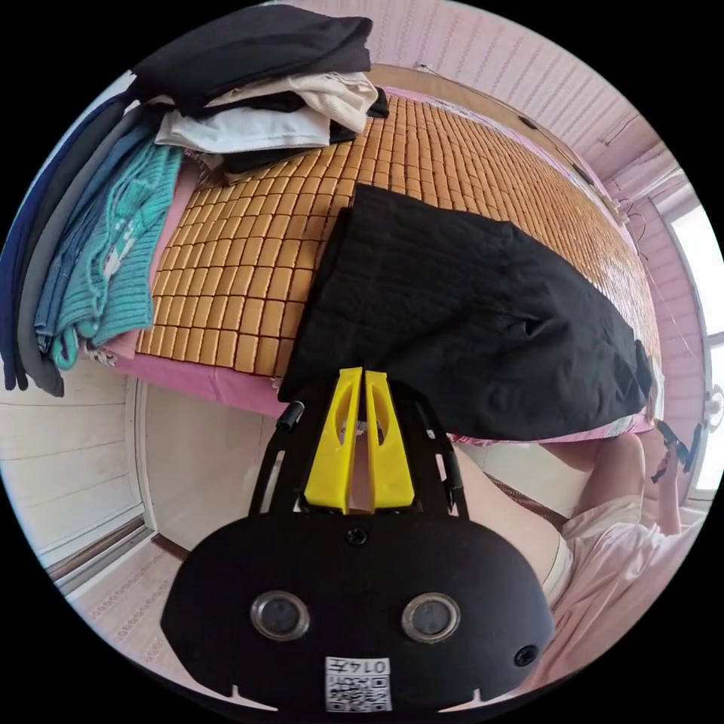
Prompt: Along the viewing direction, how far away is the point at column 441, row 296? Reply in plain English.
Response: The z-distance from the camera to the point at column 441, row 296 is 20.7 centimeters.

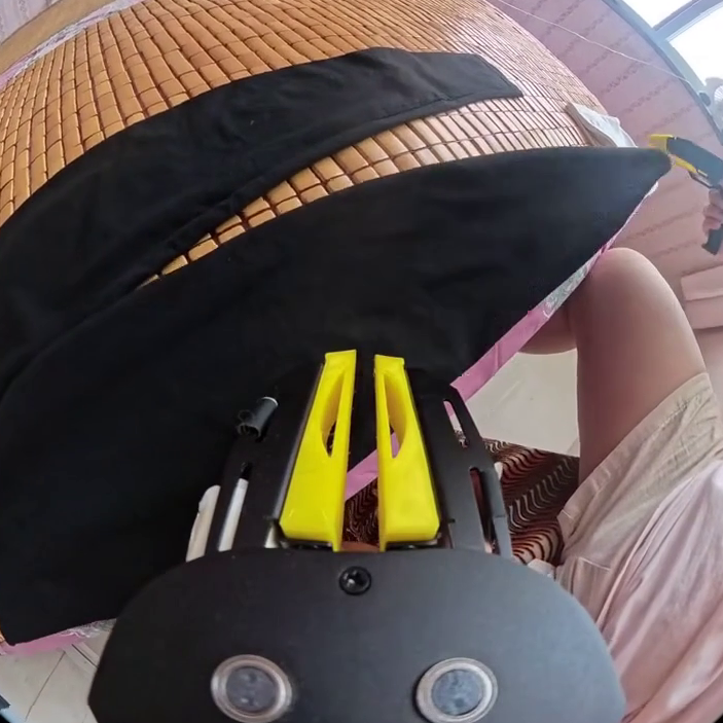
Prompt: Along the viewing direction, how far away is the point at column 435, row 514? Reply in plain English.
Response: The z-distance from the camera to the point at column 435, row 514 is 6.4 centimeters.

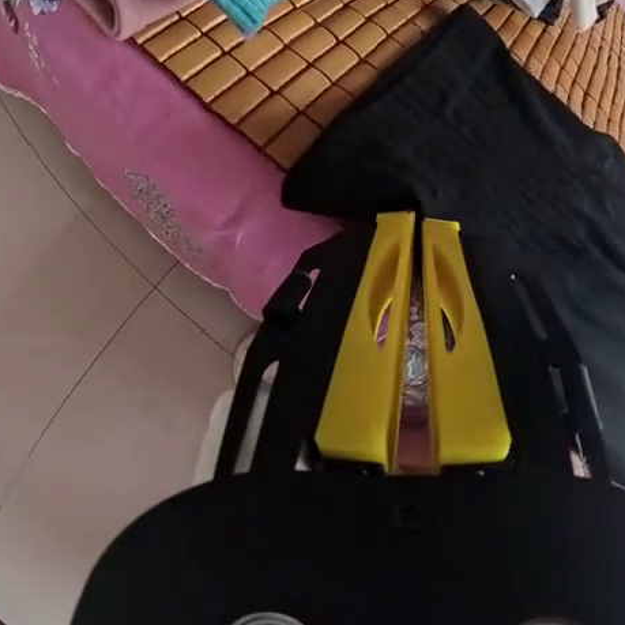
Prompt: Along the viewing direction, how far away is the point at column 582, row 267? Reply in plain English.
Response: The z-distance from the camera to the point at column 582, row 267 is 29.4 centimeters.

